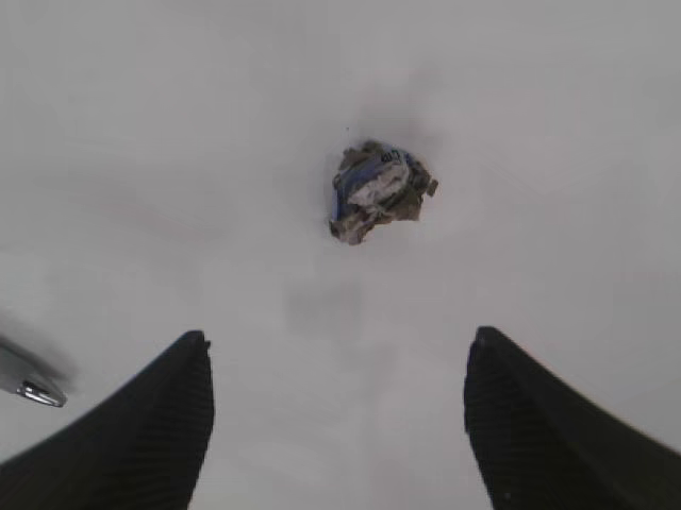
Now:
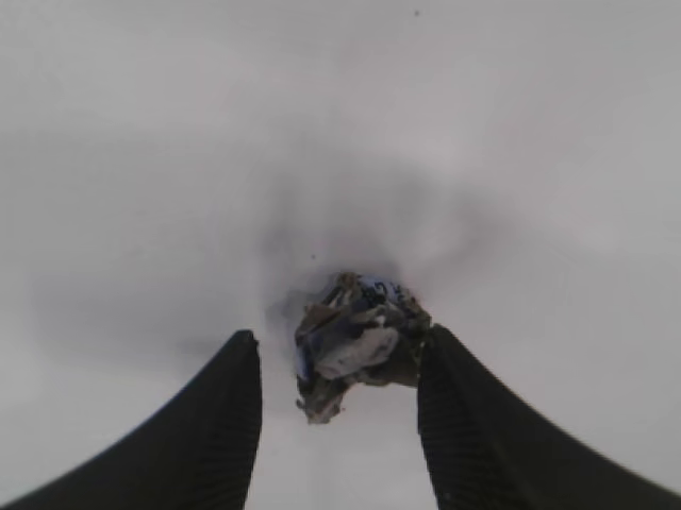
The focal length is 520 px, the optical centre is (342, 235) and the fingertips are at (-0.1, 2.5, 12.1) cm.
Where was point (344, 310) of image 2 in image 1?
[371, 157]
